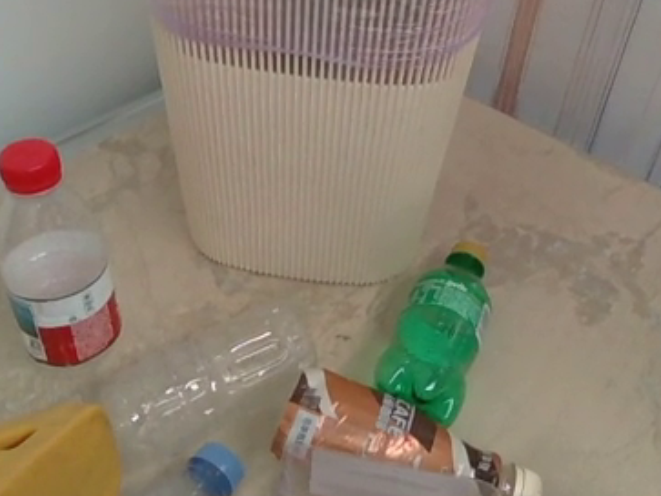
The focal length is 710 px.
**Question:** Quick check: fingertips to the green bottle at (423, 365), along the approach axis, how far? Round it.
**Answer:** Roughly 29 cm.

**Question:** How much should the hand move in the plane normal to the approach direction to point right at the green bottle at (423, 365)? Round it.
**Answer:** Right by 2 cm, down by 25 cm.

